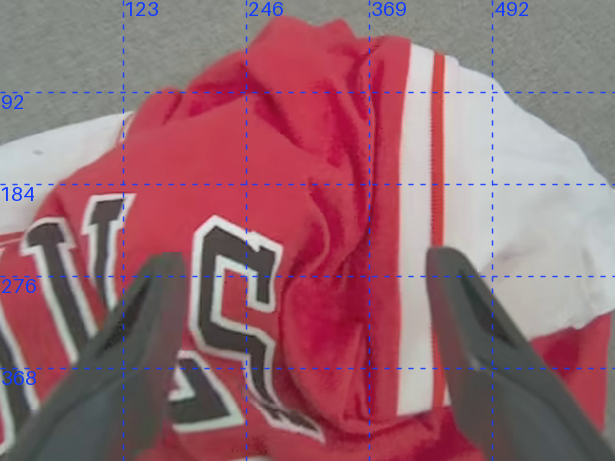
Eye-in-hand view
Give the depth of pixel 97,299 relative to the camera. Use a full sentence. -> The distance between the lens and pixel 97,299 is 150 mm.
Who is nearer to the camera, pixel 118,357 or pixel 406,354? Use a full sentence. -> Checking pixel 118,357 against pixel 406,354, the one with less depth is pixel 118,357.
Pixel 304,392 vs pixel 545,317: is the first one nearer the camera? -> yes
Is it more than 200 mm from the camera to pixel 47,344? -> no
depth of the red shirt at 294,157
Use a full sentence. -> From the look of it, the red shirt at 294,157 is 162 mm from the camera.
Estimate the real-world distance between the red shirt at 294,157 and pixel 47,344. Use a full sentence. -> The Euclidean distance from the red shirt at 294,157 to pixel 47,344 measures 77 mm.
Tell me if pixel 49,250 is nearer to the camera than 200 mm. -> yes
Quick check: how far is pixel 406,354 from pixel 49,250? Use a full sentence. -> As the crow flies, pixel 406,354 to pixel 49,250 is 95 mm.
